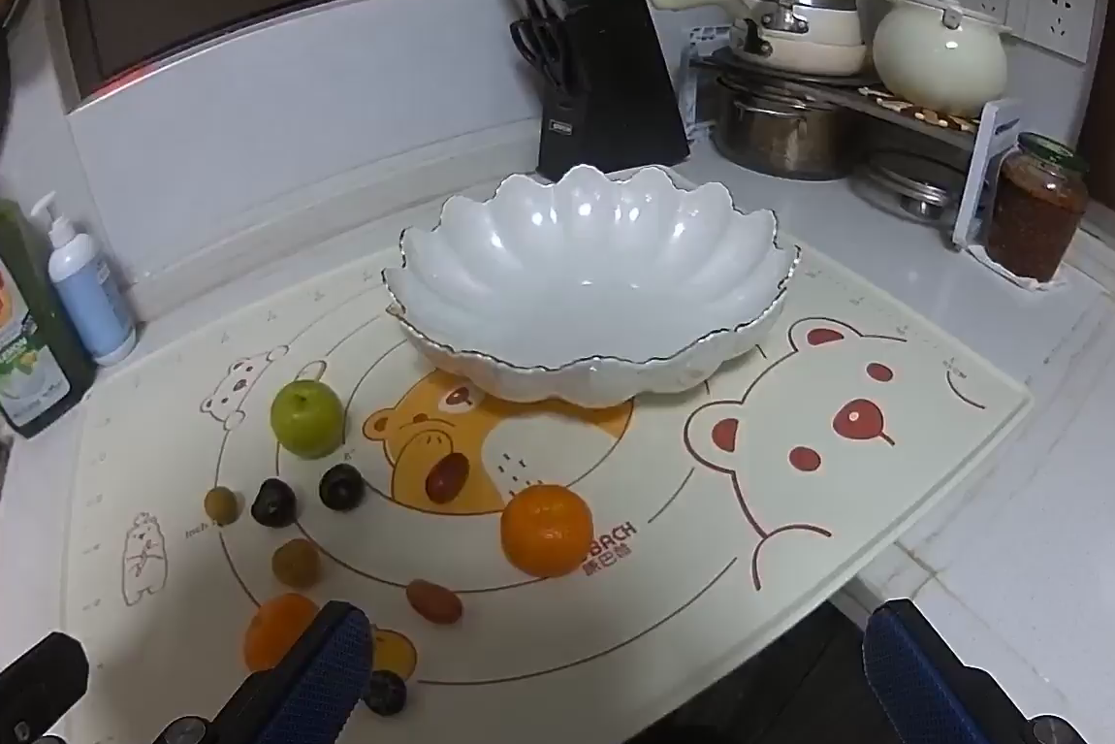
Q1. A hand sweeping in sideways from the left side of the frame would come level with which one first, the smaller orange at x=547, y=526 or the dark round fruit at x=271, y=508?
A1. The dark round fruit

Q2. If the black knife block at x=617, y=118 were knocked directly away from the green fruit at x=304, y=412, would it slide toward the right or left edge of the picture?
A2. Right

Q3. With y growing downward, would a filter keeping objects whose y is greater than the y of the black knife block at x=617, y=118 keep the smaller orange at x=547, y=526?
A3. Yes

Q4. If a marble started at the dark round fruit at x=271, y=508 and rolled straight toward the left edge of the photo, would it cross the photo's centre line?
A4. No

